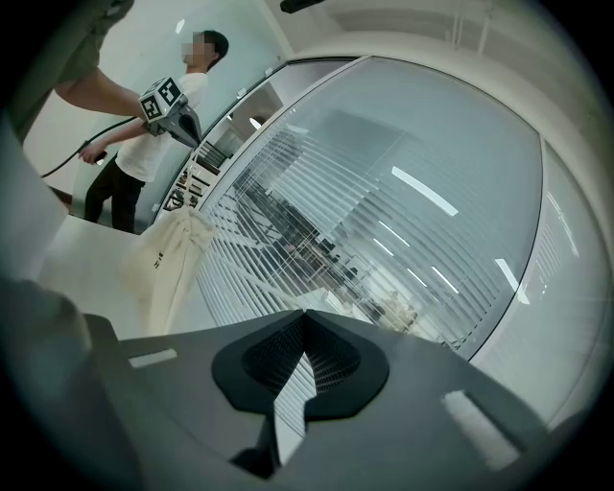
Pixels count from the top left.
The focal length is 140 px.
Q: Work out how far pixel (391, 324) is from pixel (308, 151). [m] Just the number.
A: 0.604
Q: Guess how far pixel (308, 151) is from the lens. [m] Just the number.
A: 0.490
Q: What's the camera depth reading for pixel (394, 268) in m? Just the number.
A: 0.316
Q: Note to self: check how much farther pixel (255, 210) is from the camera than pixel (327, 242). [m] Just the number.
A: 0.123
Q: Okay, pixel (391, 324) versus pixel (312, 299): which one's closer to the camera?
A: pixel (391, 324)
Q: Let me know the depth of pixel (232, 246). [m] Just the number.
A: 0.522
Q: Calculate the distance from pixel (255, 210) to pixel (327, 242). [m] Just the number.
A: 0.301
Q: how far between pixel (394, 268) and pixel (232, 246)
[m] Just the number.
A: 0.540
